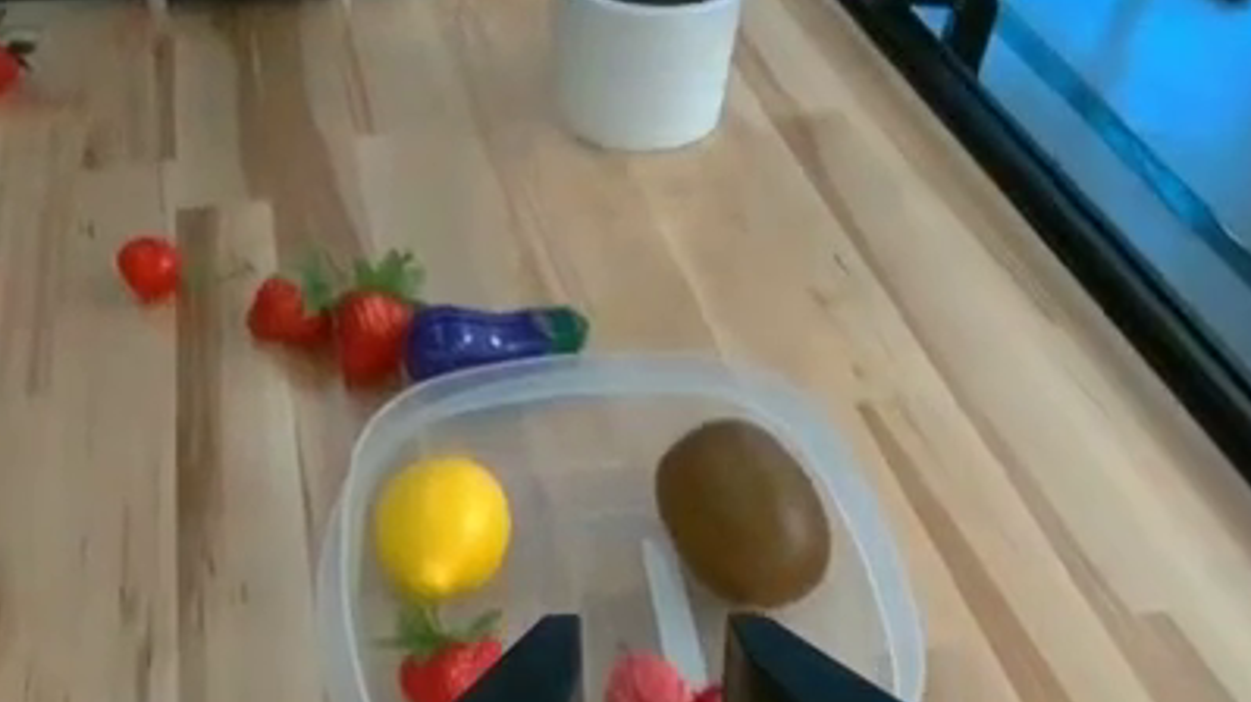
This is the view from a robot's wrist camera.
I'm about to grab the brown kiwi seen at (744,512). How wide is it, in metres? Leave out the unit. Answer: 0.050
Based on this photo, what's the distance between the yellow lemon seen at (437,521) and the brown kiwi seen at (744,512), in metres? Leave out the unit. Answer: 0.098
